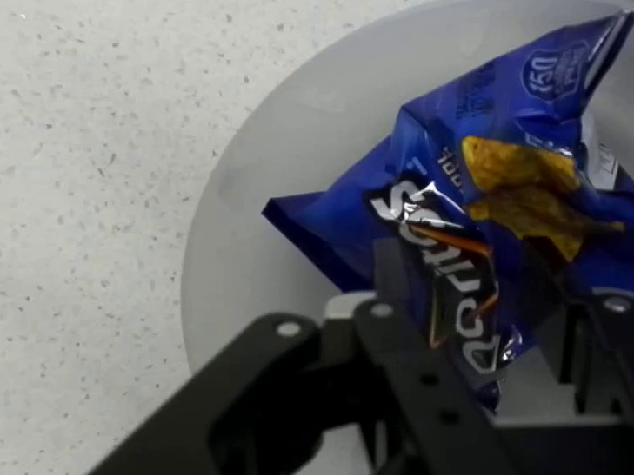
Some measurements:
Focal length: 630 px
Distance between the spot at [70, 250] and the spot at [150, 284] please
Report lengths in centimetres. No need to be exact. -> 4
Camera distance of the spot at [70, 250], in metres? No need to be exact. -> 0.30
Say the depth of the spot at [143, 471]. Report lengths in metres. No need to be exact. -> 0.09
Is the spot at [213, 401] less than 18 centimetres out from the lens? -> Yes
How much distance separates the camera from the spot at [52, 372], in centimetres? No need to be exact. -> 33
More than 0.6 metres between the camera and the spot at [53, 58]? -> No
